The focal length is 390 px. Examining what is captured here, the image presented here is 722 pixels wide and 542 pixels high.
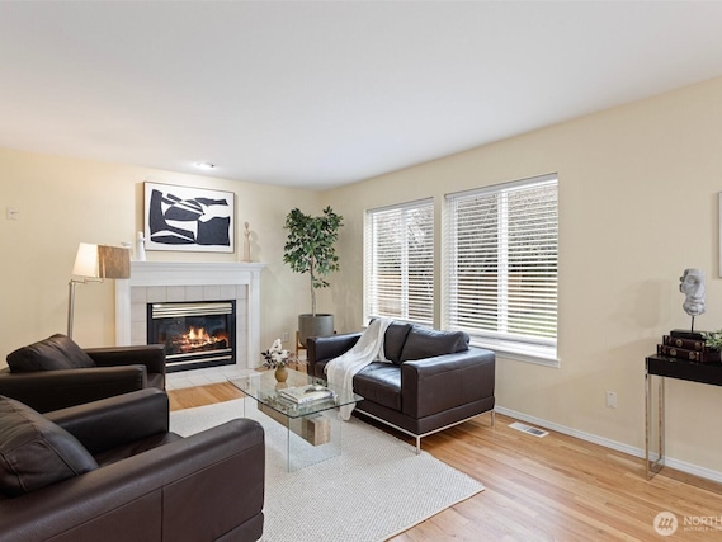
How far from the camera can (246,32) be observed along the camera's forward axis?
207 cm

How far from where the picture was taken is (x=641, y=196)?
9.35 ft

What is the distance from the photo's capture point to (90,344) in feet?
14.4

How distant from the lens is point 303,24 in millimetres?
1998

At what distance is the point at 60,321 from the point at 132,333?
0.70 meters

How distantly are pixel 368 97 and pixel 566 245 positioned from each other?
6.62 feet

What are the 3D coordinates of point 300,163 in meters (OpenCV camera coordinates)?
(-0.70, -1.24, 4.53)

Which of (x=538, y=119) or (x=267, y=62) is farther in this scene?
(x=538, y=119)

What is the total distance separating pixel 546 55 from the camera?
2247mm

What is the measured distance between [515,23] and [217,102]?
207cm

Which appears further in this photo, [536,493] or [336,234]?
[336,234]

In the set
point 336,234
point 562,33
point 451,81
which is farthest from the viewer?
point 336,234

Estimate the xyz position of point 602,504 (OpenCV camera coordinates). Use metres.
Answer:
(1.39, 1.35, 2.25)

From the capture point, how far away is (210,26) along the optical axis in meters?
2.02

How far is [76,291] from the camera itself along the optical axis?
14.2ft

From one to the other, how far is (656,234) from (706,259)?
33 centimetres

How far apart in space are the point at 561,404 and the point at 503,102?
8.12 feet

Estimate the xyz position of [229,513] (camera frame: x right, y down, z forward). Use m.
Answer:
(-0.53, 0.97, 1.58)

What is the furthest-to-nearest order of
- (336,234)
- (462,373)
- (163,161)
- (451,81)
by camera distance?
(336,234), (163,161), (462,373), (451,81)

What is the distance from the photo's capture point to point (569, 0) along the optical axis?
1.80 meters

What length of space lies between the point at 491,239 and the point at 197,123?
2892 mm

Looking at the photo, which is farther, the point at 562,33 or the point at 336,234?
the point at 336,234

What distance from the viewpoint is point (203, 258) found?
16.9 ft
